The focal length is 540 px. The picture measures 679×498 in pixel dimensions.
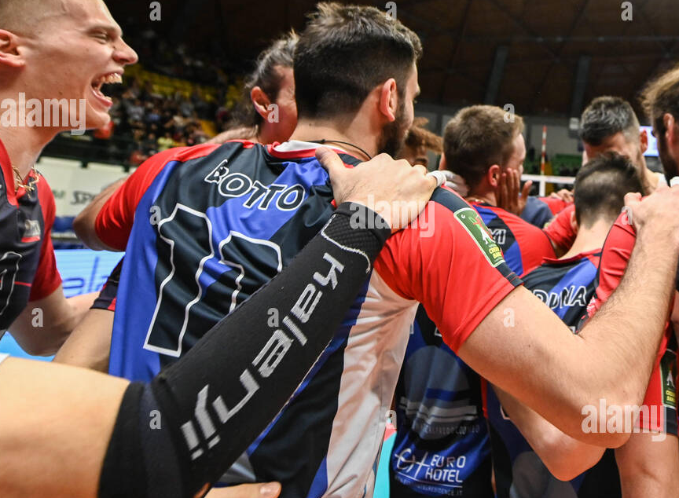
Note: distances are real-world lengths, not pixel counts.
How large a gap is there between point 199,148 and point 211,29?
17310 millimetres

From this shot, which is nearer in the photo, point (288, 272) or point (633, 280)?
point (288, 272)

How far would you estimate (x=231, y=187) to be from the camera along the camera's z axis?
4.95 ft

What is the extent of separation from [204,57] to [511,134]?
53.6 ft

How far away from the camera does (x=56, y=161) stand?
9380mm

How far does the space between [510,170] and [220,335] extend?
2.27 m

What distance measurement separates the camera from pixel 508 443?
2063 mm

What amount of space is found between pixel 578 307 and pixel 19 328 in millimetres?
2290

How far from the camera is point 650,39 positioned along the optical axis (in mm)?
16607

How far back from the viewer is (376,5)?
51.1ft

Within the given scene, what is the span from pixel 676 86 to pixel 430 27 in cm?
1672

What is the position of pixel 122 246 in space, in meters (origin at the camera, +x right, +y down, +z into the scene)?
(-0.76, -0.01, 1.99)

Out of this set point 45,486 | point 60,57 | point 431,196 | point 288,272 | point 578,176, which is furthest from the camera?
point 578,176

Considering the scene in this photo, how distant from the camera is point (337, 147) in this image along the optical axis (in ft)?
5.40

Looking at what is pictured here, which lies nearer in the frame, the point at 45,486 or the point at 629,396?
the point at 45,486

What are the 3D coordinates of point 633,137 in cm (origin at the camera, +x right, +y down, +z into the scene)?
(206, -78, 361)

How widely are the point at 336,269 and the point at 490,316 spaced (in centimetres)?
38

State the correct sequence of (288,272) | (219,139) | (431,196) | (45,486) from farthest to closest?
(219,139), (431,196), (288,272), (45,486)

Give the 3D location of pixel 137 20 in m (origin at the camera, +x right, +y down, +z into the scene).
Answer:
(-5.61, -6.39, 15.84)

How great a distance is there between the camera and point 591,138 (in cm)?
363

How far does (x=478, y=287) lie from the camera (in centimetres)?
122

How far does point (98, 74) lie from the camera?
7.46 feet

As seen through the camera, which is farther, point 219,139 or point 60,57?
point 219,139
